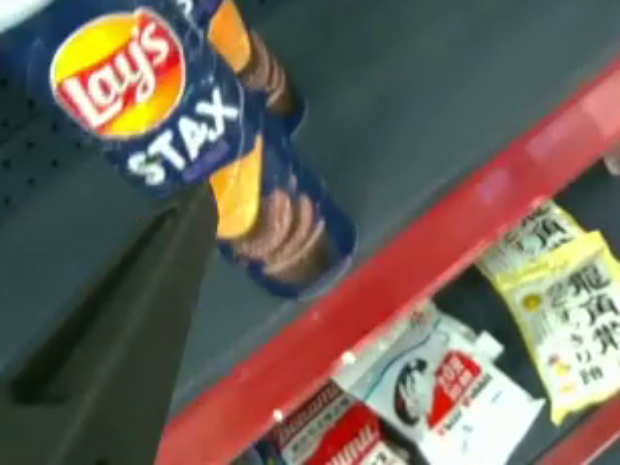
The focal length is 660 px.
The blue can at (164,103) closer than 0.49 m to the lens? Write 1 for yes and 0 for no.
1
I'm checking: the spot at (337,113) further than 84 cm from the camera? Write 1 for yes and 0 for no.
0
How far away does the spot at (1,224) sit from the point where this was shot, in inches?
24.3
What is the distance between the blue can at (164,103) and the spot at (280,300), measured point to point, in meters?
0.150
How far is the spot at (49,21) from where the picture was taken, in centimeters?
24.1
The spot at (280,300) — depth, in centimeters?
38.8
